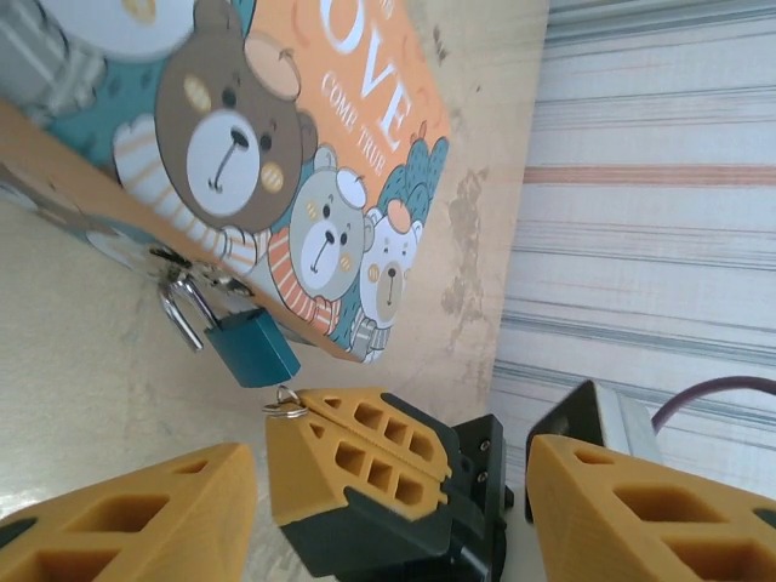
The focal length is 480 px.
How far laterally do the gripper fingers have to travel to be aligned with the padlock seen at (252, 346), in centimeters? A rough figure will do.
left 4 centimeters
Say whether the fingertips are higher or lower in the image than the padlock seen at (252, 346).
lower
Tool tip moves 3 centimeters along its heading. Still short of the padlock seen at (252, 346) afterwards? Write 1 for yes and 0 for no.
1
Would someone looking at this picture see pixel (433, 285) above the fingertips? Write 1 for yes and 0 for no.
1
